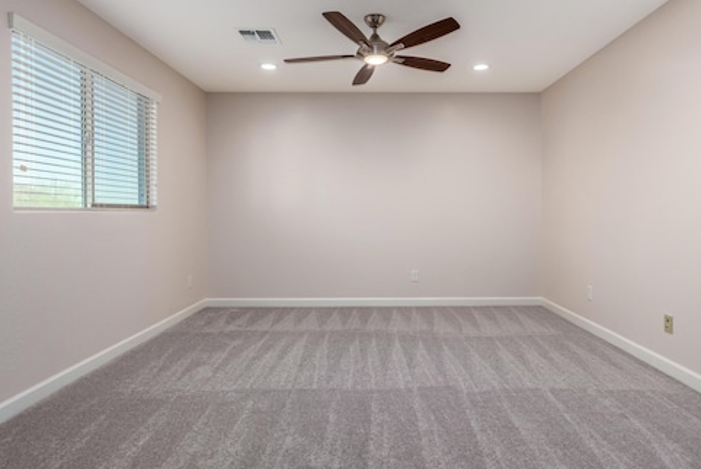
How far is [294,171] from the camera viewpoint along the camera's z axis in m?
4.57

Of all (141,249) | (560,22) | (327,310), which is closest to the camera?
(560,22)

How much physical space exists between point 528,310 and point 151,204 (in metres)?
3.89

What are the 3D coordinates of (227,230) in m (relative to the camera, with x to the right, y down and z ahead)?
(-1.40, -0.06, 4.67)

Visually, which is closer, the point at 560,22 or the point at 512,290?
the point at 560,22

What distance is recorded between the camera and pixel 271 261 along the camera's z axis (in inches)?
183

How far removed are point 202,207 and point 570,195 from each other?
3909 mm

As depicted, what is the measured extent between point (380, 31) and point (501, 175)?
7.71ft

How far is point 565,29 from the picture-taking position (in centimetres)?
279

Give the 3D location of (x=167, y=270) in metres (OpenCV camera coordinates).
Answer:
(-1.69, 0.32, 3.84)

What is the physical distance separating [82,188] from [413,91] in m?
3.25

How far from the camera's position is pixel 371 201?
455 centimetres

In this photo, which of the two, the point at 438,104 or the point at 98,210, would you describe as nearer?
the point at 98,210

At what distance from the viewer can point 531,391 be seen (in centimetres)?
237

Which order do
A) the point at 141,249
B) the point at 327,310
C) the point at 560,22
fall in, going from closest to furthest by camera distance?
the point at 560,22
the point at 141,249
the point at 327,310

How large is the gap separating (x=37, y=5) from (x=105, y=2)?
40cm

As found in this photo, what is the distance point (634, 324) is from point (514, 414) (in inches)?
59.1

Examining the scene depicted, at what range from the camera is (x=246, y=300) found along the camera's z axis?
4.68 metres

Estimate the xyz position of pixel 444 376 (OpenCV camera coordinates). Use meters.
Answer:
(0.62, 0.91, 2.62)

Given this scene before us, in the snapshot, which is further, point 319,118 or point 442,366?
point 319,118

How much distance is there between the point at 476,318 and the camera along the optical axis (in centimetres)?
403

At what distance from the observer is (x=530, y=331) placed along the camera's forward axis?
11.7ft

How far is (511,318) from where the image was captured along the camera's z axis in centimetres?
399
